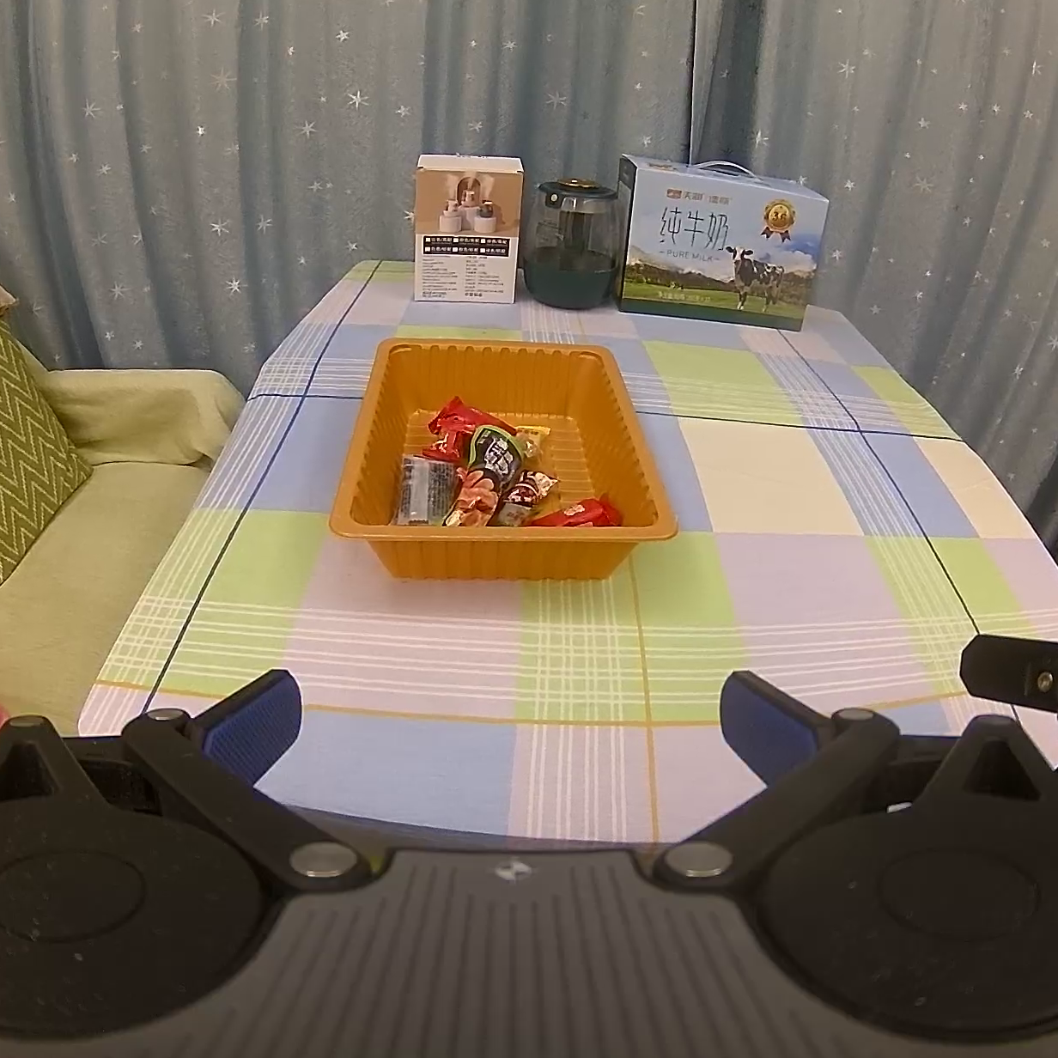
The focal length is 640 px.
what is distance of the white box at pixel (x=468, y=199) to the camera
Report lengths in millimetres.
Roughly 738 millimetres.
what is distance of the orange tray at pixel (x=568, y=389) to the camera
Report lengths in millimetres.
Roughly 600 millimetres.
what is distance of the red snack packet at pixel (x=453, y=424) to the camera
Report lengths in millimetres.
Roughly 539 millimetres.
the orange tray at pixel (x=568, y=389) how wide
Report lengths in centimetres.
Roughly 21.7 centimetres.
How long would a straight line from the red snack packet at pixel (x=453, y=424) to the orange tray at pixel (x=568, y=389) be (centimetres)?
Roughly 12.7 centimetres.
